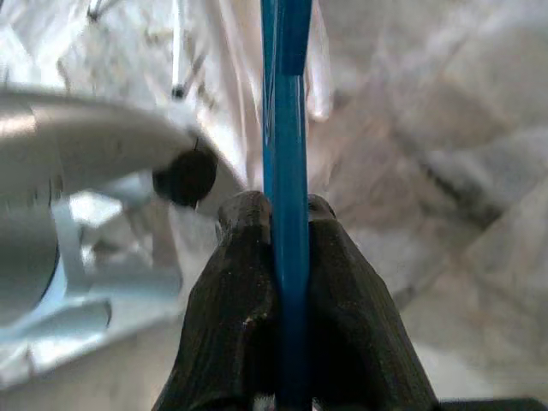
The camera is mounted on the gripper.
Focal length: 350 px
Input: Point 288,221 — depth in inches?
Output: 2.5in.
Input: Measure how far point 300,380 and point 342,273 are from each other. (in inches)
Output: 0.8in.
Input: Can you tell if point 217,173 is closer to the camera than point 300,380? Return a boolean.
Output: False
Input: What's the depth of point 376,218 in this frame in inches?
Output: 26.7in.
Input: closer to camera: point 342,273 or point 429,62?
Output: Point 342,273.
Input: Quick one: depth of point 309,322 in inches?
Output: 2.4in.
